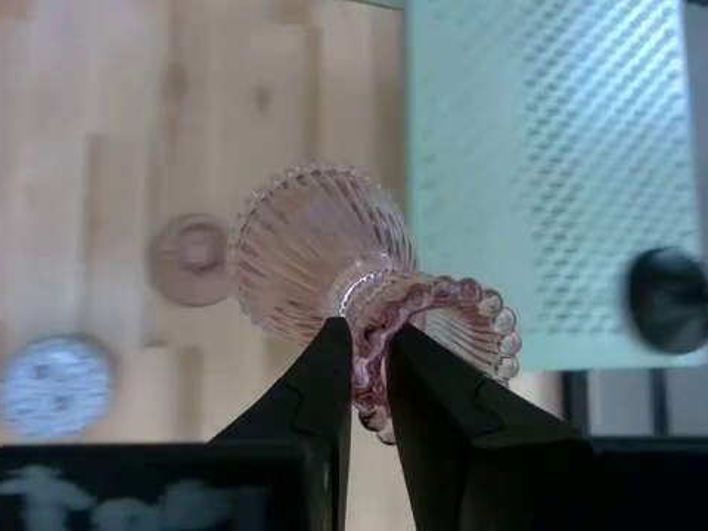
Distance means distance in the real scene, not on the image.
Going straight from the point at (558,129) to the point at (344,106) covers eighteen centimetres.
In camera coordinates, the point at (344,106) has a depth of forty-one centimetres.
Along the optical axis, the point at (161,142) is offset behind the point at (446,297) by twenty-three centimetres.
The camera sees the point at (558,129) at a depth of thirty-one centimetres.
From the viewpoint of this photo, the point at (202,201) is thirty-six centimetres away.
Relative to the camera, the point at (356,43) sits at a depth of forty-two centimetres.
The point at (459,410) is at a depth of seven centimetres.
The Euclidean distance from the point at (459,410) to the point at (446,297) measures six centimetres.
